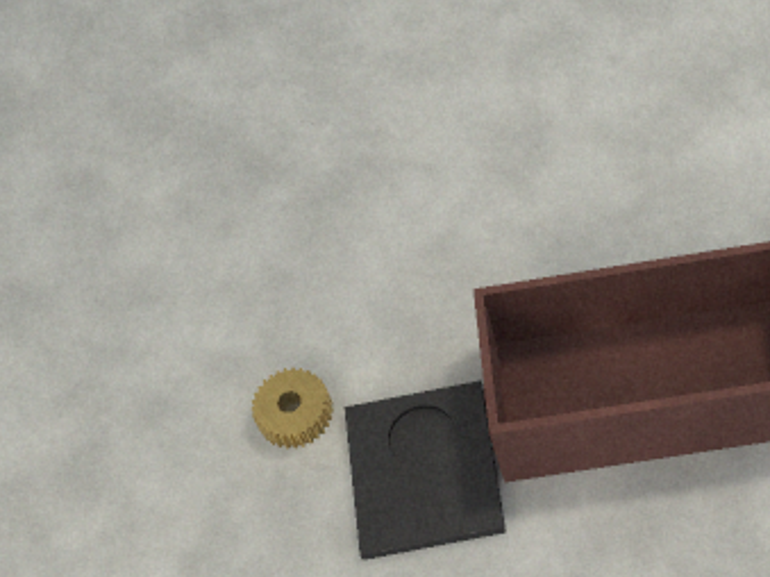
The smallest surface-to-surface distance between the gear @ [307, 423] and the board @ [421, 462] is 9 mm.
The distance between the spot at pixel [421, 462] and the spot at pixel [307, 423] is 79 mm.
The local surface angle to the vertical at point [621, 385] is 90°.
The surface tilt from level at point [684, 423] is 90°.
